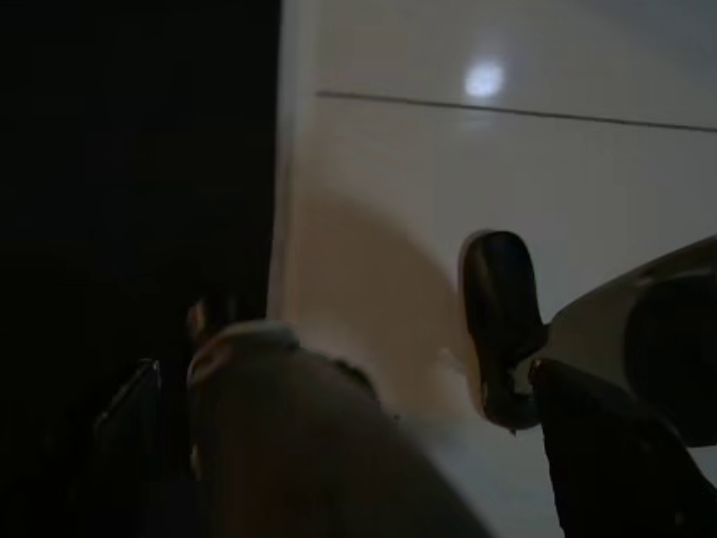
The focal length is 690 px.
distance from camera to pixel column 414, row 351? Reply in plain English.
It's 69.4 cm away.
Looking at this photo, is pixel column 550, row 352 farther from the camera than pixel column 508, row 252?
no
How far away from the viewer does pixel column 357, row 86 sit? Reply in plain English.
67.3 cm.
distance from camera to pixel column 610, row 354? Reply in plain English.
Maybe 36.1 cm.
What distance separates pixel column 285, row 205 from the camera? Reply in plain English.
It's 66.7 cm away.
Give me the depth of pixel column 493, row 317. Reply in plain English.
The depth is 66.9 cm.
